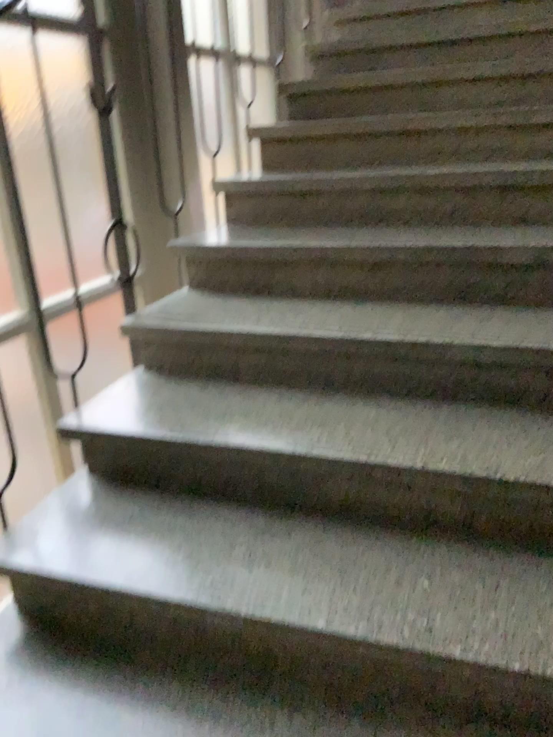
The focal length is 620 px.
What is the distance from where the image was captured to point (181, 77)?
7.84 ft

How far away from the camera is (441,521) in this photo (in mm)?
1279

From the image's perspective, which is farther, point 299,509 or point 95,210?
point 95,210

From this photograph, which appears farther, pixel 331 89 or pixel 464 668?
pixel 331 89

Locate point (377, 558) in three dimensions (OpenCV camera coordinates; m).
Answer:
(0.20, 0.38, 1.19)

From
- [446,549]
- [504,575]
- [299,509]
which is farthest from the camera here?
[299,509]

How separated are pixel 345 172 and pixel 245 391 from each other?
0.87m

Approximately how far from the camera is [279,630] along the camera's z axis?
1.11m

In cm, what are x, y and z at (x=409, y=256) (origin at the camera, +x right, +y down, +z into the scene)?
(37, -29, 169)

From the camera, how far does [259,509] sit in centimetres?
137

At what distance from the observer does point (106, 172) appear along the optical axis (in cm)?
248

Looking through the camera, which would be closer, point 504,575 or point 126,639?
point 504,575

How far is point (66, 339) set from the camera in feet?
6.87

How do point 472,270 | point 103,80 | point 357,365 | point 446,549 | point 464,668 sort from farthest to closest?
1. point 103,80
2. point 472,270
3. point 357,365
4. point 446,549
5. point 464,668

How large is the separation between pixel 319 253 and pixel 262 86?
152 cm

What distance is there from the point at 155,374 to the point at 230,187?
78 cm

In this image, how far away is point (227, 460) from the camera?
1.40m

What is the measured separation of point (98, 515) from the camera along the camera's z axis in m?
1.38

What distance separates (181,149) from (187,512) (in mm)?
1623

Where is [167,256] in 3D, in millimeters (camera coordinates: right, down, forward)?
(-447, -431, 2547)

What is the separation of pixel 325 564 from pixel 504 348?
0.63 m

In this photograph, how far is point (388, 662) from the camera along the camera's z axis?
1077 millimetres

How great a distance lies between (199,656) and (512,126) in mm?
1919
